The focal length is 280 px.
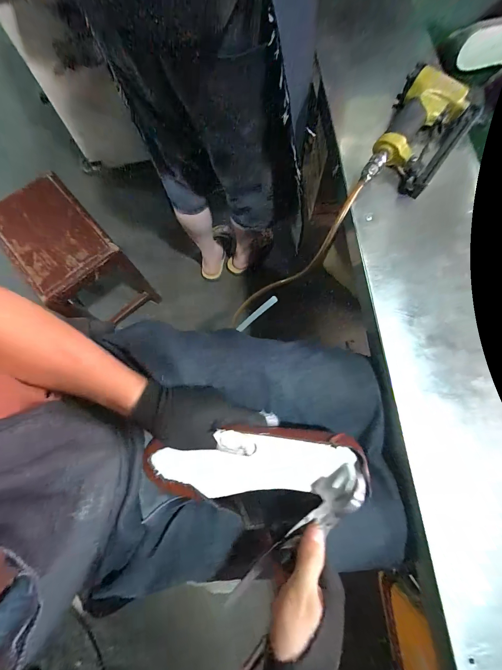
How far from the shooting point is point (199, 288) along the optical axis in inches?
49.39

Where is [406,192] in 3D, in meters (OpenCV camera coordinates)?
(0.237, -0.218, 0.435)

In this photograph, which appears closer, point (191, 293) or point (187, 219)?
point (187, 219)

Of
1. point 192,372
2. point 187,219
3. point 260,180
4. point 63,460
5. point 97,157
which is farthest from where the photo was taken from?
point 97,157

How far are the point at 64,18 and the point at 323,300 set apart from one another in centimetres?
95.0

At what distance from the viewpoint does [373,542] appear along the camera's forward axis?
34.2 centimetres

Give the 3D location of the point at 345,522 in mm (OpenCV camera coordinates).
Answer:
(120, 238, 362)

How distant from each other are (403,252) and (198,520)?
462mm

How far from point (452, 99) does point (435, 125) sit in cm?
3.8

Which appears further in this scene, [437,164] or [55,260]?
[55,260]

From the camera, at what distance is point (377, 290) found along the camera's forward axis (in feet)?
1.326

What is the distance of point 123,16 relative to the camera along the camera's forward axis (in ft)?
2.000

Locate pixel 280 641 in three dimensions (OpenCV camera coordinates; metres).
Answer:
(0.022, 0.230, 0.214)

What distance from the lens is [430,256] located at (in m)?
0.414

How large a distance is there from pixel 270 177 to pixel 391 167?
39.2cm

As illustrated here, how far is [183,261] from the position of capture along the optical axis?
1210 millimetres

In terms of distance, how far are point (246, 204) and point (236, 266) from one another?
36.4 centimetres

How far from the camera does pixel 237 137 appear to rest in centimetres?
64.1

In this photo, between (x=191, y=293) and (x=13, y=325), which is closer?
(x=13, y=325)

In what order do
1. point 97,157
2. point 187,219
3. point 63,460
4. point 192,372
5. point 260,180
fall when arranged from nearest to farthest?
point 63,460, point 192,372, point 260,180, point 187,219, point 97,157

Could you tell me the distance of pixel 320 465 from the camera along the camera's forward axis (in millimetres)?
341

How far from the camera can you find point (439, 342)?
0.377 metres

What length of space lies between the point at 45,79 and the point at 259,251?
86.7 centimetres
